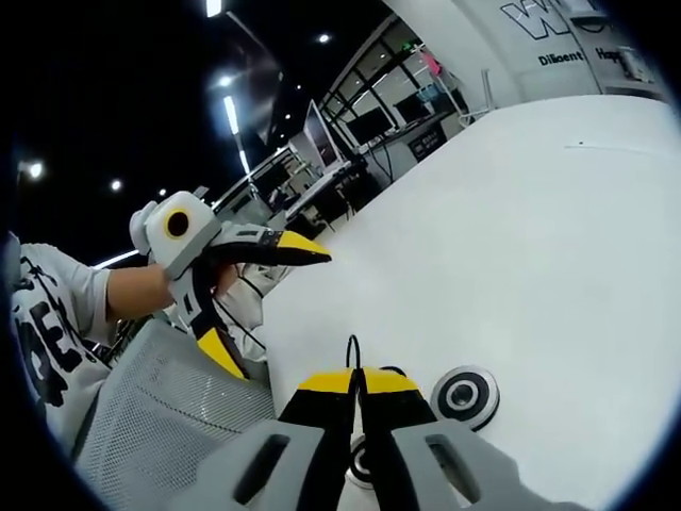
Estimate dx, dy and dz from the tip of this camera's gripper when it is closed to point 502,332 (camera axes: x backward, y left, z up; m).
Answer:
(-0.006, -0.106, 0.011)

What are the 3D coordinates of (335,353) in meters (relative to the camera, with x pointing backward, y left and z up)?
(-0.228, 0.017, -0.098)

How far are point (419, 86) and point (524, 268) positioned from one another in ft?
12.287

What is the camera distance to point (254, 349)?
2.012ft

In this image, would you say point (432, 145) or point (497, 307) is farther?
point (432, 145)

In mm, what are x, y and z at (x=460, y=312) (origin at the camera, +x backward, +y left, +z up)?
(-173, -92, -42)

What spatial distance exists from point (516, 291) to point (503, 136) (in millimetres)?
489

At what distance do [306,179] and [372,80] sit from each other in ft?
7.719

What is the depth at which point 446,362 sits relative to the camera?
146 mm

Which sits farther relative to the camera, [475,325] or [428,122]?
[428,122]

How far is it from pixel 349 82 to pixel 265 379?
4.865 metres

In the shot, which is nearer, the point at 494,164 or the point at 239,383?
the point at 239,383

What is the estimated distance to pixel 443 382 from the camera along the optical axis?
11.9 cm

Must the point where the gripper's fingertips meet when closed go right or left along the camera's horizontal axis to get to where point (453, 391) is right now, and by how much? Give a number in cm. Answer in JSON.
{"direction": "right", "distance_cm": 5.7}

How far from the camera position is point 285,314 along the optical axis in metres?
0.381

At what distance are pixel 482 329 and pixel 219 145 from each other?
443.2cm

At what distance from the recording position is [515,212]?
21.1 centimetres

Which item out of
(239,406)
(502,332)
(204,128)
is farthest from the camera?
(204,128)

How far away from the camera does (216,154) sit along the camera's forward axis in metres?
3.341

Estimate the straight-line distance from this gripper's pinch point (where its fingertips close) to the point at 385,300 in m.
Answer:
0.129

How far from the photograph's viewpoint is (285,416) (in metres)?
0.061

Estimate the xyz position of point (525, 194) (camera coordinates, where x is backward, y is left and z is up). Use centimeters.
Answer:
(-21.8, -22.5, 8.8)

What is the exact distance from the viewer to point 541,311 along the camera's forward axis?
0.388ft

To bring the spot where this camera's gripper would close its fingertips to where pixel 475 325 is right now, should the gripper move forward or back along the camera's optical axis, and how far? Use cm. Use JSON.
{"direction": "forward", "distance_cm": 2.8}

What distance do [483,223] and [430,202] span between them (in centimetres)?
14.6

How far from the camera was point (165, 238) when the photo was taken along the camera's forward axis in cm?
15.3

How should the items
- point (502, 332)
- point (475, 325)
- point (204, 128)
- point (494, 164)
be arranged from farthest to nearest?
1. point (204, 128)
2. point (494, 164)
3. point (475, 325)
4. point (502, 332)
